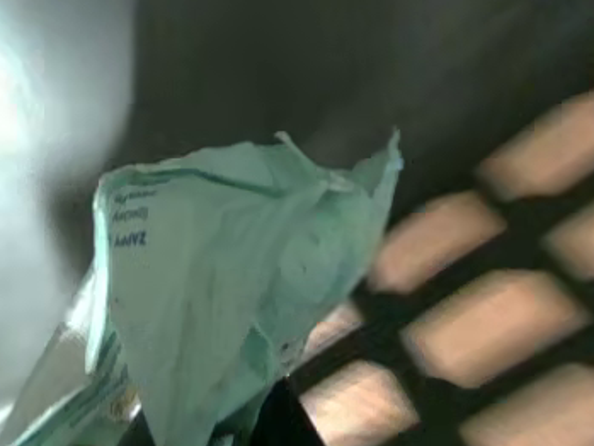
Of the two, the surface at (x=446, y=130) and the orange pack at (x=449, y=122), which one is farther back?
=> I can't see the orange pack here.
Give the pixel coordinates of the pale green packet.
=> (x=225, y=295)
